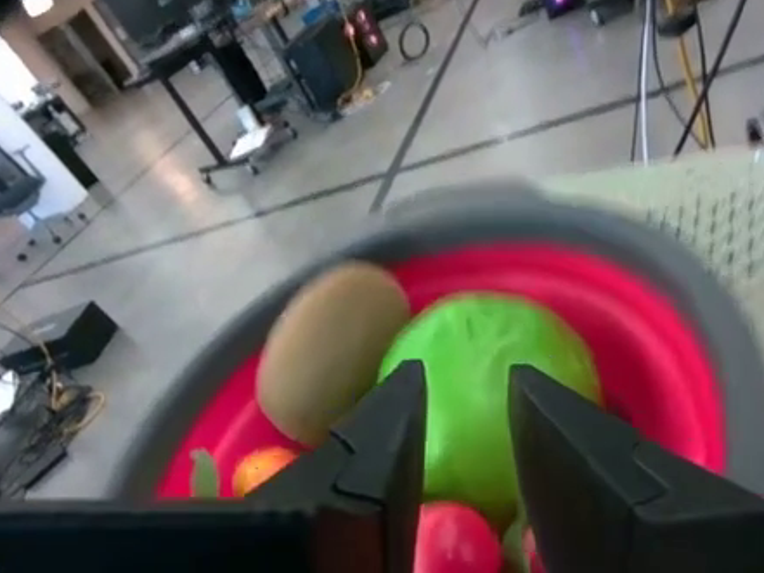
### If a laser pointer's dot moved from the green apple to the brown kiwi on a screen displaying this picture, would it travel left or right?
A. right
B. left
B.

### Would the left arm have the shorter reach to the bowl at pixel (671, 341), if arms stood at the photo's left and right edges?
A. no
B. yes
A.

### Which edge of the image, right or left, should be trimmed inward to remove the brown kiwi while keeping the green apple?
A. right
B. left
B.

